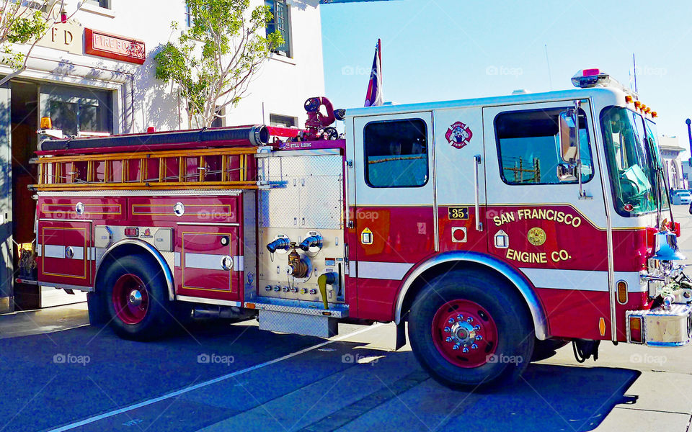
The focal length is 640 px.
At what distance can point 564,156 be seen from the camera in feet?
16.6

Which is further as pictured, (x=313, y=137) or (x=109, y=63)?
(x=109, y=63)

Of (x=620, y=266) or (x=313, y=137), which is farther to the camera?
(x=313, y=137)

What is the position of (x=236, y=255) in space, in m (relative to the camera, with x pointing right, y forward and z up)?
(-1.19, 6.91, -0.43)

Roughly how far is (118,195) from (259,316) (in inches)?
99.4

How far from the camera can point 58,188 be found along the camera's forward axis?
8414mm

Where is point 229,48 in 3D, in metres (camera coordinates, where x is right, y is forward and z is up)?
(-2.34, 12.84, 3.37)

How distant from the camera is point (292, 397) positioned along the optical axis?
563 centimetres

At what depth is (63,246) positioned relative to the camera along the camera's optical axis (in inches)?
332

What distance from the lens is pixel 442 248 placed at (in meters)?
5.74

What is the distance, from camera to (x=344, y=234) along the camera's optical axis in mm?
6379

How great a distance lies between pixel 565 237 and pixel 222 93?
9307 millimetres

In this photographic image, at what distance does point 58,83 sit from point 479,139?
27.3 feet

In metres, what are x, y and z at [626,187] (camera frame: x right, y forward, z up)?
(2.28, 5.19, 0.23)

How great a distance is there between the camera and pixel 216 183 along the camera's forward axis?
7070 mm

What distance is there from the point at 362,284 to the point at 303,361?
1.31 m

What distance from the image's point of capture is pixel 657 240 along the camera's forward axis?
533 cm

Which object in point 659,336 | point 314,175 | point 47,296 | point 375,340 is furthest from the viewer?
point 47,296

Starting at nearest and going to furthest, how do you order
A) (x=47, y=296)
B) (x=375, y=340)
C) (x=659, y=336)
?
1. (x=659, y=336)
2. (x=375, y=340)
3. (x=47, y=296)

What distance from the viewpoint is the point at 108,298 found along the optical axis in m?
7.97

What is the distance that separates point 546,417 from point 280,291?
10.1 ft

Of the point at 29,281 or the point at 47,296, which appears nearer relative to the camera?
the point at 29,281

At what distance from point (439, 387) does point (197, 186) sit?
11.4 ft
